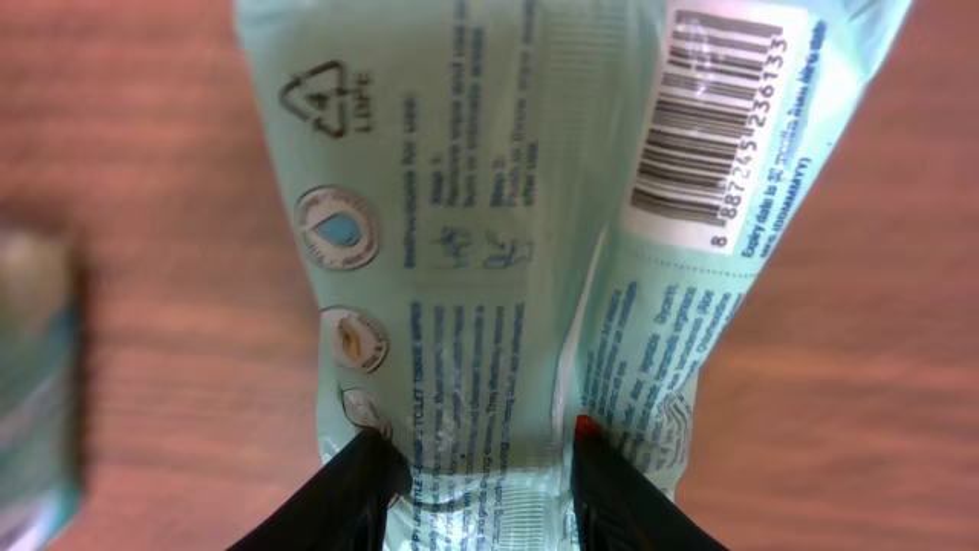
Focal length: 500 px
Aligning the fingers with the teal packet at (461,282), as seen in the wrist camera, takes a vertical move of 0.04 m up.
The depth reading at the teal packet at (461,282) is 0.08 m.
